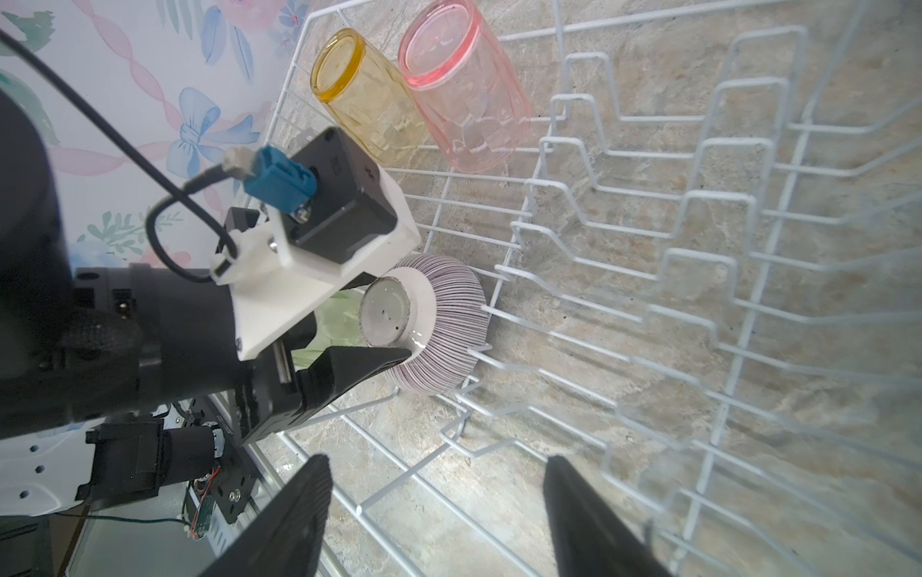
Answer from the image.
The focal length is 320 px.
The straight-line distance between the gripper tips and the dish rack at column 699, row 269 is 21.6 cm.
In the wrist camera image, pointing straight at the blue plug requires the gripper to move up.
In the photo, the blue plug is found to the left of the gripper.
In the pointing direction, the distance still to close between the jaws and the blue plug is 3.6 cm.
